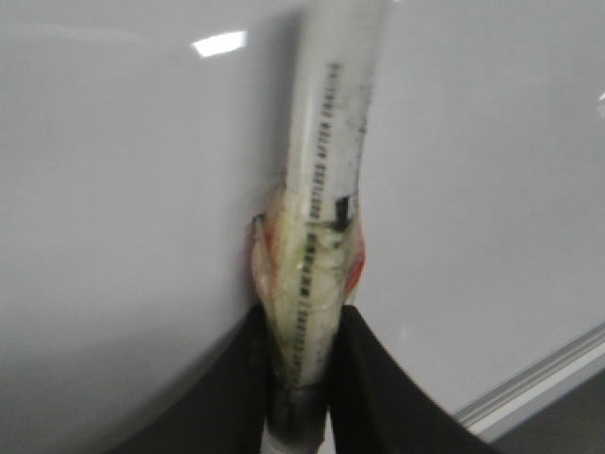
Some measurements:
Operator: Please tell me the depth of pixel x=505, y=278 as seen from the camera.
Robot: 13.9 cm
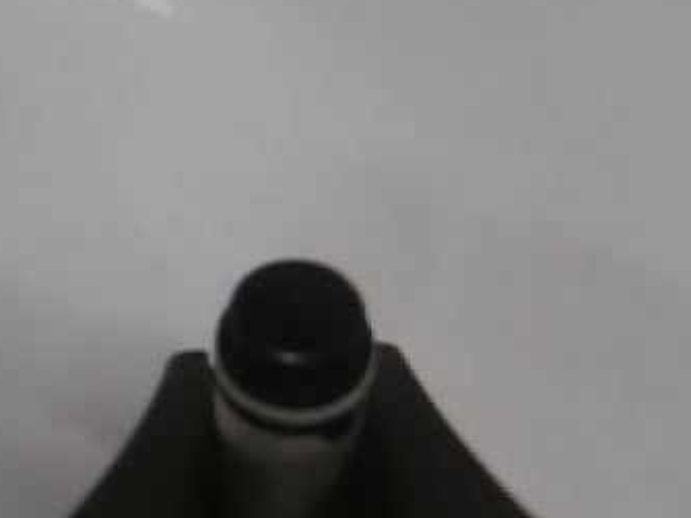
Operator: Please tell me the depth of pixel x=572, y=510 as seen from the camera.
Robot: 16.9 cm
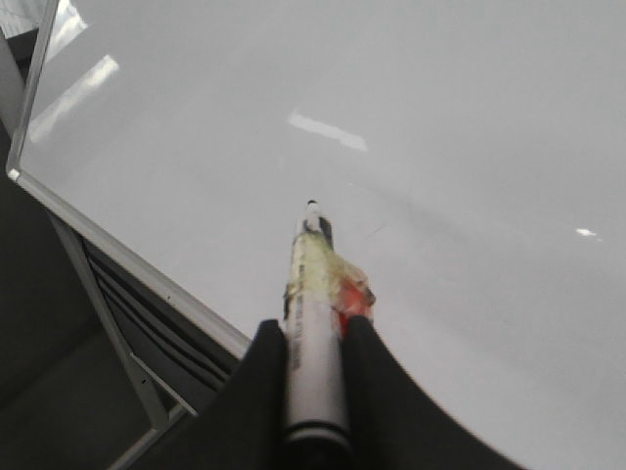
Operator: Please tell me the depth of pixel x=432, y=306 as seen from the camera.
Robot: 30.9 cm
